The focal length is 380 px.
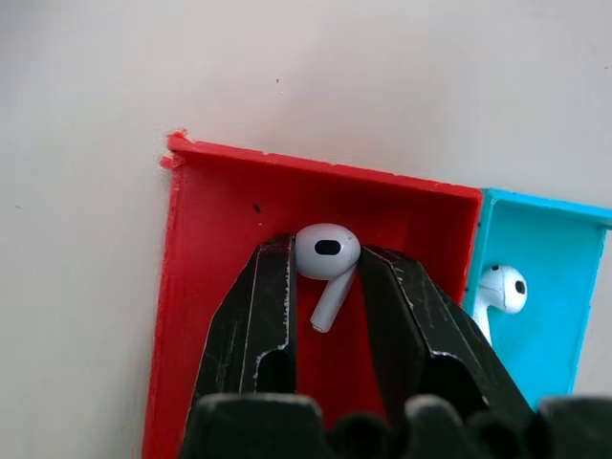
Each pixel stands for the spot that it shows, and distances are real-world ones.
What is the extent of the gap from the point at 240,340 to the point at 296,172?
44 millimetres

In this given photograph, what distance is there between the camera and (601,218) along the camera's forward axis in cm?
11.6

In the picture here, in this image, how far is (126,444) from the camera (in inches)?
4.27

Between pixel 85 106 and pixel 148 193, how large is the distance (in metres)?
0.027

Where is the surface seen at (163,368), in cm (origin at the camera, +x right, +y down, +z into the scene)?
(-3.9, 4.0, 10.7)

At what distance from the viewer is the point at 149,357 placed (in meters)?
0.106

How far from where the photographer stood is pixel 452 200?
9.0 cm

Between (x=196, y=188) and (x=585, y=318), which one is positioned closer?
(x=196, y=188)

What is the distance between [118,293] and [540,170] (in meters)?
0.135

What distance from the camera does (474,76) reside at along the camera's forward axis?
0.116 m

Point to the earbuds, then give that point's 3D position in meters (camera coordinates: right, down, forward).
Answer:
(327, 252), at (0.007, 0.006, 0.093)

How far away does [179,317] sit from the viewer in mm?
105

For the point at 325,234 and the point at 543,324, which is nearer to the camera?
the point at 325,234

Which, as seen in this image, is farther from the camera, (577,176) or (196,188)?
(577,176)

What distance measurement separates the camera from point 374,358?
0.275ft

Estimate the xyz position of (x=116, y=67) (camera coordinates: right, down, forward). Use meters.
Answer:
(-0.048, -0.042, 0.097)

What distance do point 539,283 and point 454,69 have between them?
7.5 centimetres

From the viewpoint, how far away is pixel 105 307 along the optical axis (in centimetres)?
10.3
